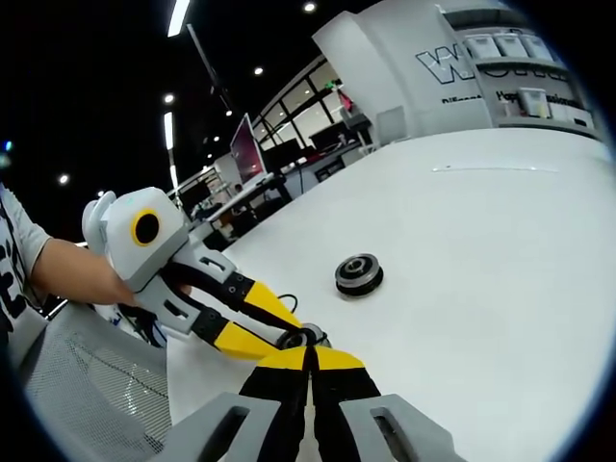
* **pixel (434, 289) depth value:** 13.7 centimeters
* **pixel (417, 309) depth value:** 13.1 centimeters
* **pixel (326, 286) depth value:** 20.8 centimeters
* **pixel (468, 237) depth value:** 15.9 centimeters
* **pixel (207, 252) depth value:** 16.3 centimeters
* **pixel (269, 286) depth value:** 26.3 centimeters
